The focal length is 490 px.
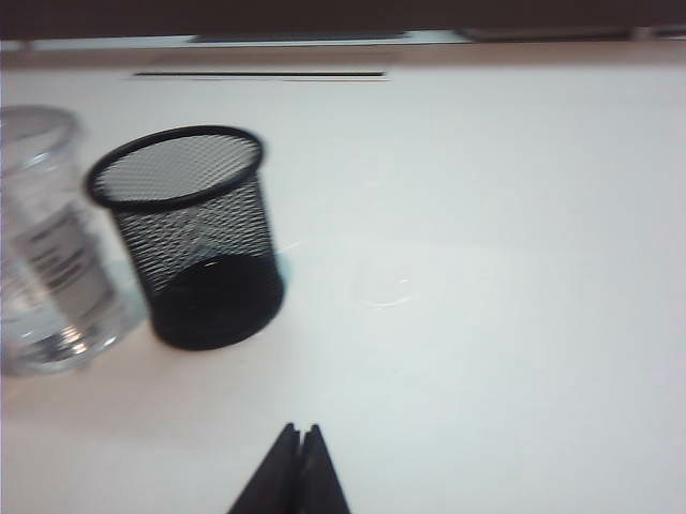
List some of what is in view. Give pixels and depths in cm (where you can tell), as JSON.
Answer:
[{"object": "medium coffee cup", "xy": [42, 257], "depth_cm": 24.7}, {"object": "mesh holder", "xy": [198, 245]}]

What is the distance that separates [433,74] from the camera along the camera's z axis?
62.5cm

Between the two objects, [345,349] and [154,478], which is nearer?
[154,478]

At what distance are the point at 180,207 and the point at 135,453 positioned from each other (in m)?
0.120

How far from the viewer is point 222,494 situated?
0.215 metres

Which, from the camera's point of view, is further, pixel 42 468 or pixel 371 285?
pixel 371 285

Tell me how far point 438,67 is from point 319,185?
1.050 ft

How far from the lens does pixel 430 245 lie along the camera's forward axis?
1.125 ft

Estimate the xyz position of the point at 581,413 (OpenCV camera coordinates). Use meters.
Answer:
(0.110, 0.075, 0.231)

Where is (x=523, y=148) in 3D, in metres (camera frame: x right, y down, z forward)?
(0.160, -0.099, 0.449)

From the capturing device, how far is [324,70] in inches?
26.58

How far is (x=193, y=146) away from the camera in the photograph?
0.277 meters

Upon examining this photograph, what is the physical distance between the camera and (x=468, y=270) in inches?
12.55

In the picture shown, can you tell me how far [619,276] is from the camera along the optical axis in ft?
0.997

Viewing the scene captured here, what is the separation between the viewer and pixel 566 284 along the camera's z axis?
0.991 ft

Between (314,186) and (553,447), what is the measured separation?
0.278 meters

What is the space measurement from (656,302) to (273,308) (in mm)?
225

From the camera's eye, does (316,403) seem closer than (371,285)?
Yes
